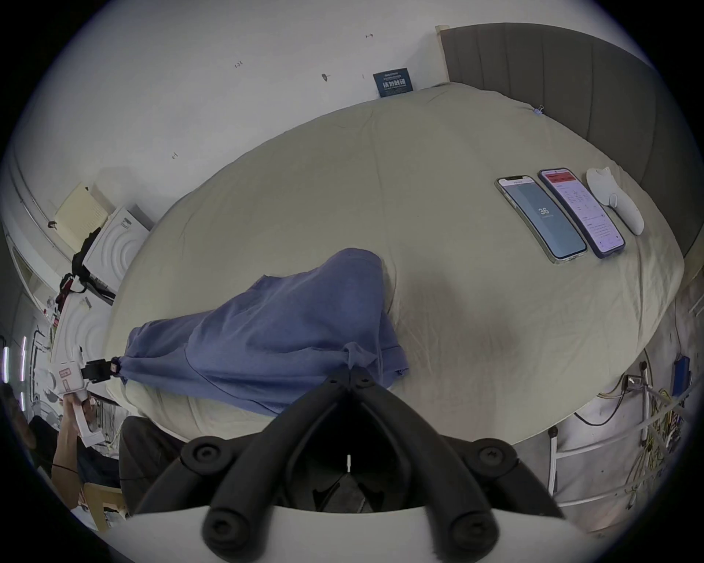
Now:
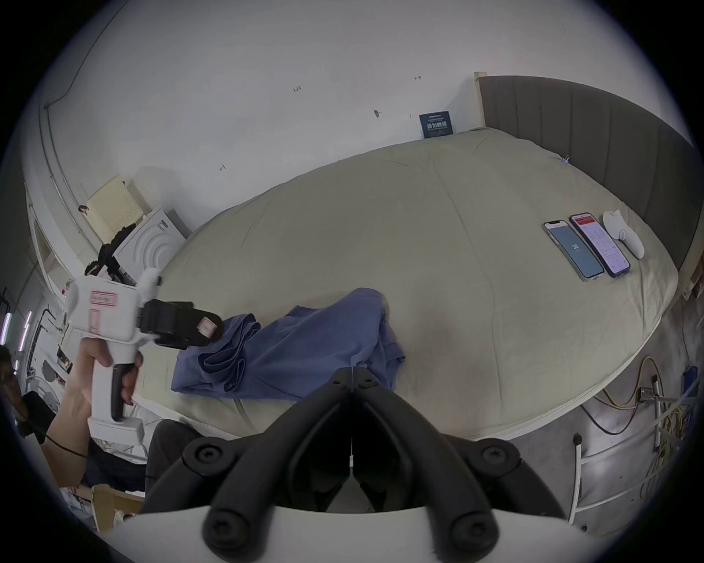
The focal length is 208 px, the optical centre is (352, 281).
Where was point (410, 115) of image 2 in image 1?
[363, 75]
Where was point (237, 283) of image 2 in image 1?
[171, 278]
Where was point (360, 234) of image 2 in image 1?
[269, 213]
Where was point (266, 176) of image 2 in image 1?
[217, 157]
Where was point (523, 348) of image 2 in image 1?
[426, 369]
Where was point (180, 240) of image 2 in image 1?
[144, 234]
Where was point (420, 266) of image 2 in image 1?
[313, 248]
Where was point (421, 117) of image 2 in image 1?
[376, 76]
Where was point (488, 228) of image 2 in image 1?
[413, 189]
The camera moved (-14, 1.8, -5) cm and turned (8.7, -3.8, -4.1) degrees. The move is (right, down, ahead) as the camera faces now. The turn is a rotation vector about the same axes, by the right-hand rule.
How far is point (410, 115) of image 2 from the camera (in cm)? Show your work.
Match in image 1: (363, 75)
Lens distortion: too large to triangulate
Estimated depth ≈ 84.7 cm
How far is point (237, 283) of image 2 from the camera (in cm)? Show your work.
Match in image 1: (171, 278)
Lens distortion: too large to triangulate
Estimated depth ≈ 47.4 cm
